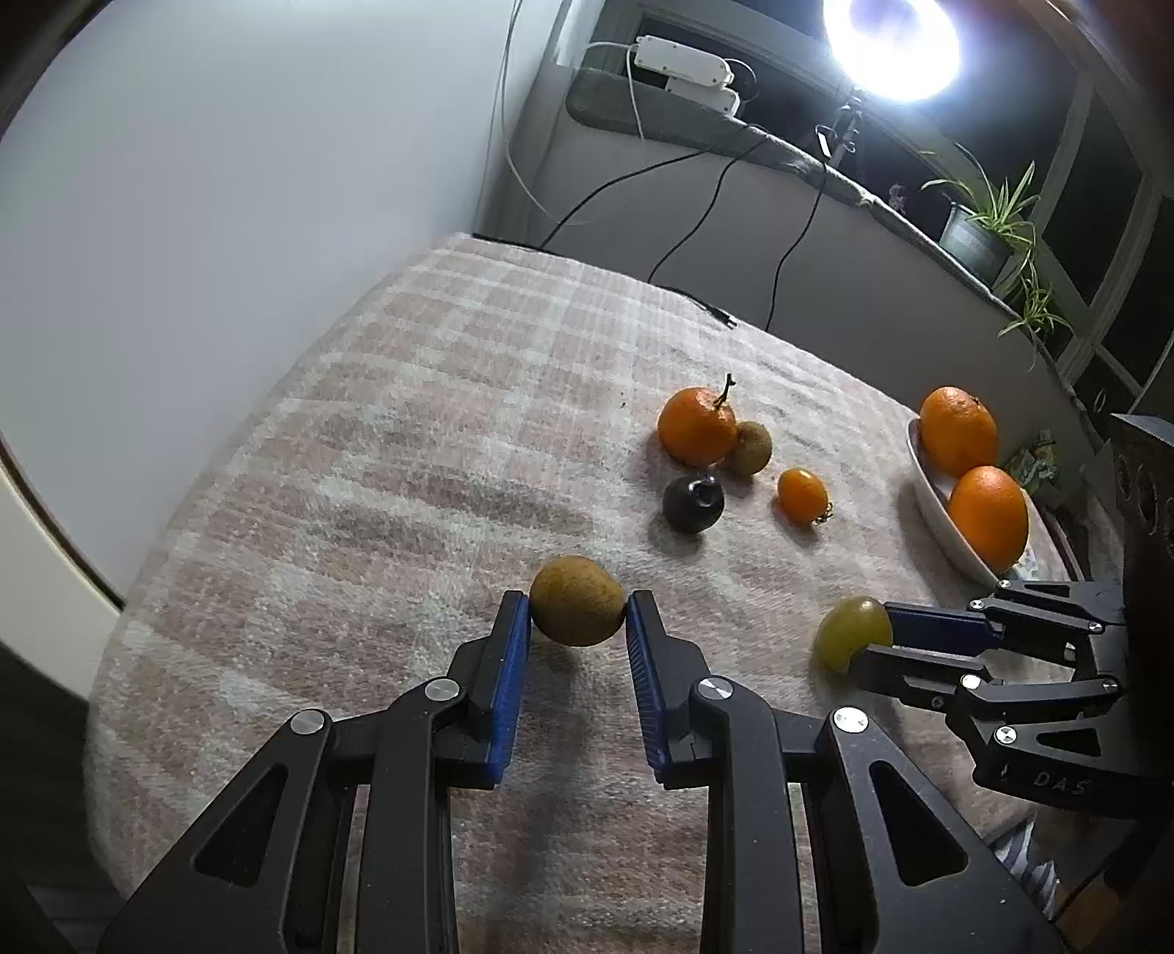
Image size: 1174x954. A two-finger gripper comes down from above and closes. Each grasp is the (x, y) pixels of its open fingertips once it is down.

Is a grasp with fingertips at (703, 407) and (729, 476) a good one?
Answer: Yes

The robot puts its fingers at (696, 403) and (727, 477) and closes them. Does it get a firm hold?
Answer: Yes

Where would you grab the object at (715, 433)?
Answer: [[660, 393], [738, 479]]

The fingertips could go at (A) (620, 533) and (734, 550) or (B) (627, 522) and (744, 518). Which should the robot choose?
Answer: B

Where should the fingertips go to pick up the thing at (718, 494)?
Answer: [[641, 480], [730, 545]]

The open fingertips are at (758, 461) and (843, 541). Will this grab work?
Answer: No

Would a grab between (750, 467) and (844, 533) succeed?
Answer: No

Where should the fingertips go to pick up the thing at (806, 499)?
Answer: [[775, 451], [825, 556]]

